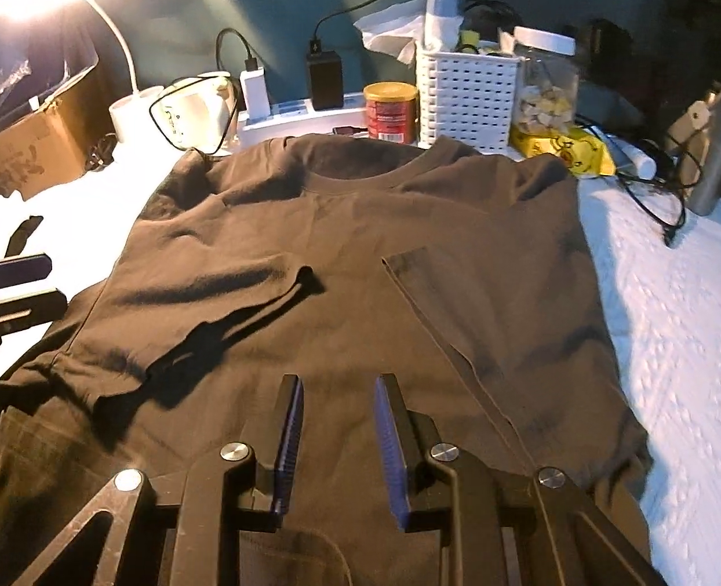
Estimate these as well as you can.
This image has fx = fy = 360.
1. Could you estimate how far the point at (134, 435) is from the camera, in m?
0.167 m
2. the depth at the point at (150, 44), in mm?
331 mm
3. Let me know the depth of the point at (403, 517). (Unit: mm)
65 mm
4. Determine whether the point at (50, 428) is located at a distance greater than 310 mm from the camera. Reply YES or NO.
NO
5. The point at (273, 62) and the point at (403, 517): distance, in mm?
449 mm
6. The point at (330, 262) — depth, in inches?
9.7 in
